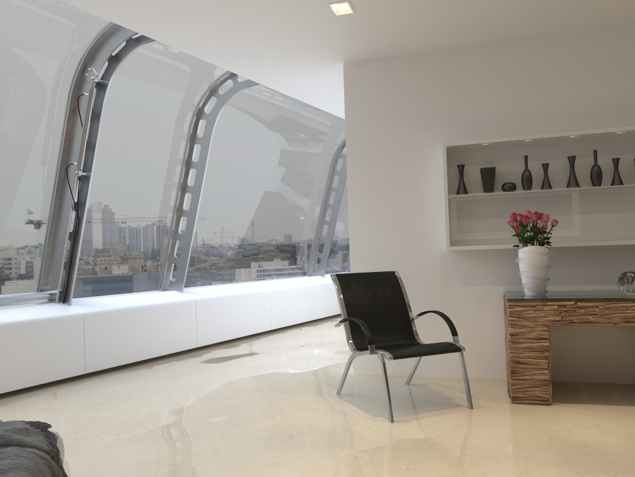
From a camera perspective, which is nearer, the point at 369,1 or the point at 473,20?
the point at 369,1

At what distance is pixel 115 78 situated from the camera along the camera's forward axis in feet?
17.9

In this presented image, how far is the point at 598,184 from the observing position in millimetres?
4354

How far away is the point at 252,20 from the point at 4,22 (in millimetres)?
2020

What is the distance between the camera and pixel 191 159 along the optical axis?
662cm

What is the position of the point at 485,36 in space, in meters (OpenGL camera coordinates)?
(1.41, 1.70, -4.63)

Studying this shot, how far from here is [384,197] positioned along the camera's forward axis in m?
5.03

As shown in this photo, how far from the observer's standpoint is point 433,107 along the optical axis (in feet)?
16.1

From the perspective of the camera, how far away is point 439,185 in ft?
16.0

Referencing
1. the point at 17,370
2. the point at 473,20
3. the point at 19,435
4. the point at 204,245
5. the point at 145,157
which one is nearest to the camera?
the point at 19,435

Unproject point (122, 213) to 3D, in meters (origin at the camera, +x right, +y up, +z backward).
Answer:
(-2.14, 0.28, -6.02)

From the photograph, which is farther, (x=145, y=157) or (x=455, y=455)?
(x=145, y=157)

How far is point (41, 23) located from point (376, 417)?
4121mm

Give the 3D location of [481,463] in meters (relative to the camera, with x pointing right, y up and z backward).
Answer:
(0.86, -1.18, -2.88)

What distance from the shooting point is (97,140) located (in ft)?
17.0

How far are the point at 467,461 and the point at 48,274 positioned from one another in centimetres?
431

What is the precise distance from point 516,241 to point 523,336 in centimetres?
91

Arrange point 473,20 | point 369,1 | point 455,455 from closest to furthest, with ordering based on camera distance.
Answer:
point 455,455 → point 369,1 → point 473,20

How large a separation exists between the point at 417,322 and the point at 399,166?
141 cm

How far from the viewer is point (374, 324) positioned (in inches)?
172

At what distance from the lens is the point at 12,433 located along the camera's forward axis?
205cm

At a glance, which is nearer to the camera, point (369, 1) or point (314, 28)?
point (369, 1)

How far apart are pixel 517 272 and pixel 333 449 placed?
2045 mm
